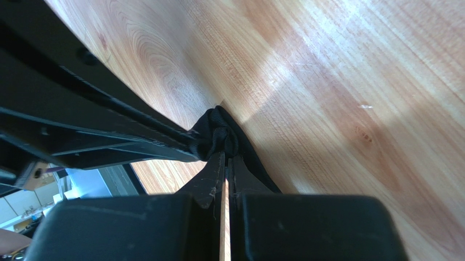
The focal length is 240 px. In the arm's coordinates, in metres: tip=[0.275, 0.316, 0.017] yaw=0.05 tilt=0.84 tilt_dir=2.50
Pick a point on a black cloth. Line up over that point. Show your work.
Black cloth: at (218, 134)
Going straight down, the gripper lands at: (235, 152)
Offset right in the picture ≈ -0.003 m
Offset up in the picture ≈ 0.016 m
Picture right, in the arm's axes = (cos(yaw), sin(yaw)) = (cos(0.05), sin(0.05)) = (0.999, 0.050)
Picture up, in the arm's axes = (-sin(yaw), cos(yaw)) = (-0.050, 0.999)
Move = offset right × picture right + offset up × picture up = -0.003 × (0.999, 0.050) + 0.016 × (-0.050, 0.999) = (-0.004, 0.016) m
Goal = tip + move = (0.275, 0.316) + (-0.004, 0.016) = (0.271, 0.332) m
Distance to move = √((-0.004)² + 0.016²) = 0.016 m
Lined up already (within 0.02 m)? 0.016 < 0.02, so yes
